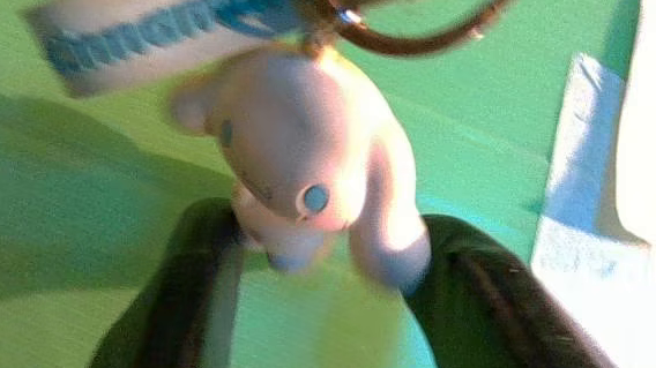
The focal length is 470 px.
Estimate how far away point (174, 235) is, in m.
0.087
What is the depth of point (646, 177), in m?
0.150
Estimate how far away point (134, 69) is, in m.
0.067
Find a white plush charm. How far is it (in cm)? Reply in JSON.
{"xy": [315, 147], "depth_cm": 7.3}
